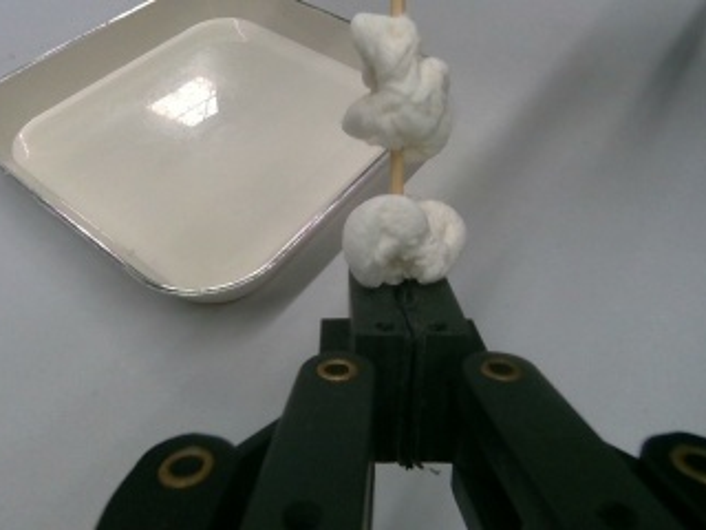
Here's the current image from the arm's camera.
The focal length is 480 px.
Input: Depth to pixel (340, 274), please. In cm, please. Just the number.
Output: 16.6
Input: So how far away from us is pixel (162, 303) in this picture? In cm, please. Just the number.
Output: 15.8
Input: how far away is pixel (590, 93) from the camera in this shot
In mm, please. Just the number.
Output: 226
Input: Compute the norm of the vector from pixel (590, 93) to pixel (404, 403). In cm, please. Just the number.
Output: 20.5
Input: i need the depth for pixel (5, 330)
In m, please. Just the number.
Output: 0.151
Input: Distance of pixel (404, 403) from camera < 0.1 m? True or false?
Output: True.
